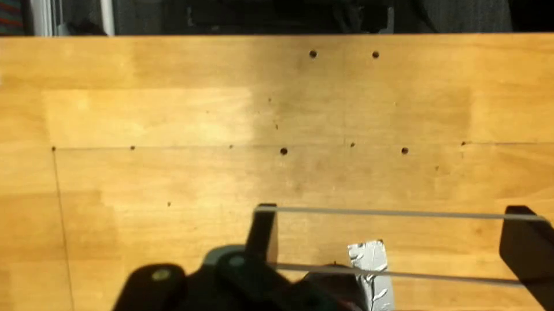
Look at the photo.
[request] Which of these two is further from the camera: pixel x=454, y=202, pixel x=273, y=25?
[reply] pixel x=273, y=25
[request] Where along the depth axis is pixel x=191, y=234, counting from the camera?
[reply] 57.7 cm
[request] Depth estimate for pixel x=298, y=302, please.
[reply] 9.1 cm
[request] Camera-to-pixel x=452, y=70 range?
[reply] 53.8 cm
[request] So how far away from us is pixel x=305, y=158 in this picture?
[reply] 55.9 cm
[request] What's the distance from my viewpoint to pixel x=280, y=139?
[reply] 56.1 cm
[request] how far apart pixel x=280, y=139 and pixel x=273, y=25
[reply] 94.4 cm
